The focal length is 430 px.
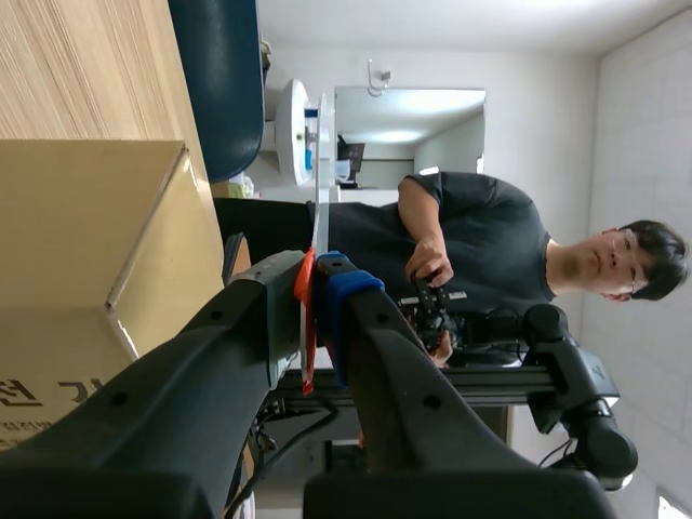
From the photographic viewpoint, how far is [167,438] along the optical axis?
0.06 meters

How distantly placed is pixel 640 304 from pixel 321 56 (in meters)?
2.33

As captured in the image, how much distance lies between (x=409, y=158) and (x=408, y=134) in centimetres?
21.4

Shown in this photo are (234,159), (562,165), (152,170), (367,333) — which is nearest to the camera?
(367,333)

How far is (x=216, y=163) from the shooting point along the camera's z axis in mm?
585

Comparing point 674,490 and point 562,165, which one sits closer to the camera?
point 674,490

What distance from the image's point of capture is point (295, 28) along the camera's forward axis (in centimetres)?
231.4

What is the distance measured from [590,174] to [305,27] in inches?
76.21

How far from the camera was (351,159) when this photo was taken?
2948mm

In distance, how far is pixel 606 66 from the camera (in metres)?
2.50

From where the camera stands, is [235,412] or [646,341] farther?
[646,341]

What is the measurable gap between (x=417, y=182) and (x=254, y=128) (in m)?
0.51

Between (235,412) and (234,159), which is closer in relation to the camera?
(235,412)

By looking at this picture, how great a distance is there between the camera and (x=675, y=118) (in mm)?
2043

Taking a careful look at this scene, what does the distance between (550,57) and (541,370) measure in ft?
7.65

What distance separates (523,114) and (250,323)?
287.6 centimetres

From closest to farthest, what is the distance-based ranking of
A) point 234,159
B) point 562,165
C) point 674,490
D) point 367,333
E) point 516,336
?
point 367,333 < point 234,159 < point 516,336 < point 674,490 < point 562,165

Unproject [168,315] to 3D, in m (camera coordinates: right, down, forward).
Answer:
(-0.077, 0.024, 0.176)

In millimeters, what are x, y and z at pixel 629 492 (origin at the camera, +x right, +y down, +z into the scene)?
(1579, 1345, 2378)

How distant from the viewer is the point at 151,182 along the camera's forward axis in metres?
0.17

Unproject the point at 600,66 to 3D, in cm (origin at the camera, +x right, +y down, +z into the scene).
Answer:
(151.4, -116.2, 255.0)

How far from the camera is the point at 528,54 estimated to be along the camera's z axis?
8.373ft

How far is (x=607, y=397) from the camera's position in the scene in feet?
2.81
